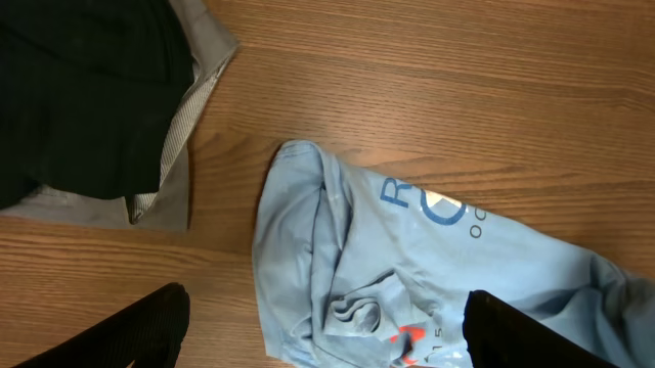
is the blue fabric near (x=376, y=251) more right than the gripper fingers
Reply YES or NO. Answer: YES
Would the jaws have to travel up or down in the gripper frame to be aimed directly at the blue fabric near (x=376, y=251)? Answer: down
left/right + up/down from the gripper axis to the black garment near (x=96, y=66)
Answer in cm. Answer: left by 14.8 cm, up by 4.7 cm
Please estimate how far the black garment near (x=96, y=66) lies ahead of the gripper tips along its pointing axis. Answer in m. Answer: around 0.152 m
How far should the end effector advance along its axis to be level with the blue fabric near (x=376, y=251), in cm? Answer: around 20.0 cm
